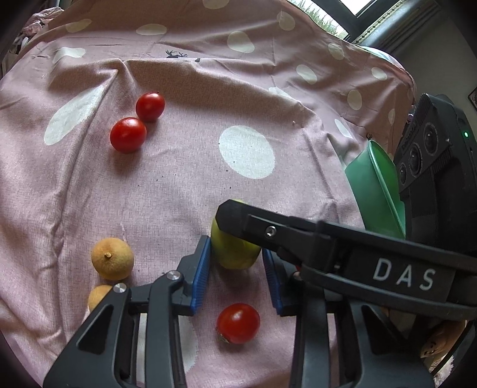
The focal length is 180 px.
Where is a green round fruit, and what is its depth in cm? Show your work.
Position in the image: (235, 254)
Opposite edges: (210, 237), (253, 264)
Span in pixels = sqrt((253 - 210)^2 + (264 - 237)^2) = 51 px
Actual span: about 3.1 cm
Distance from the camera = focal length * actual span / span in pixels = 180 * 3.1 / 51 = 10.9 cm
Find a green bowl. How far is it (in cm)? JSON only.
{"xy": [378, 191], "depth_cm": 15.9}
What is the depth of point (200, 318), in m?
0.10
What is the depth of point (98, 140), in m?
0.10
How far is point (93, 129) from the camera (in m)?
0.10
